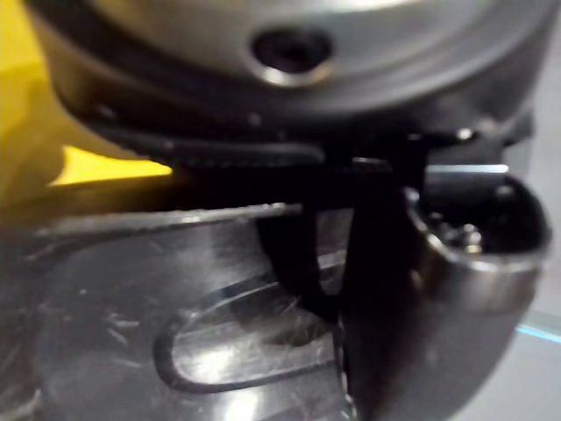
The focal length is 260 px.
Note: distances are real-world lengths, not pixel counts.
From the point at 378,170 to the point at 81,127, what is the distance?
2.81 inches

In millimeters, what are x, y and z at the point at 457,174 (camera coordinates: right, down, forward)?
(30, -9, 48)

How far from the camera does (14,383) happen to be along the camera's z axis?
0.212 feet

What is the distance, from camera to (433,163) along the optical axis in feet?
0.159

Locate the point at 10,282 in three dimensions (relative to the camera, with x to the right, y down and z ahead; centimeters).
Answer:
(-6.7, 1.4, 6.0)

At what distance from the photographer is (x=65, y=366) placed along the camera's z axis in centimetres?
7.2

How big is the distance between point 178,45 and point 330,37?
1.04 inches

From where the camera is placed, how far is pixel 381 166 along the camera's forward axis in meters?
0.060

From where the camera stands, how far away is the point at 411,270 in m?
0.046

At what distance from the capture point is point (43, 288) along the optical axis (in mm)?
65

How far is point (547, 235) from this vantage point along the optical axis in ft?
0.143

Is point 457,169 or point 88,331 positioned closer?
point 457,169

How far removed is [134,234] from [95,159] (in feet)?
0.066

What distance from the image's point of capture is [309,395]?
9.5 cm

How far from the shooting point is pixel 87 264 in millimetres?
67

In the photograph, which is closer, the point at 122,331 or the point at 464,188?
the point at 464,188

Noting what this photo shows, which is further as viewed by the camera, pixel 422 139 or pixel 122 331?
pixel 122 331

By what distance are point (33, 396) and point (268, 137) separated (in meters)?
0.094

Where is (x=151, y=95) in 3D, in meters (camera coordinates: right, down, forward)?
(-0.027, -0.024, 0.049)

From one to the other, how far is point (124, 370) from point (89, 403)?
0.013 meters
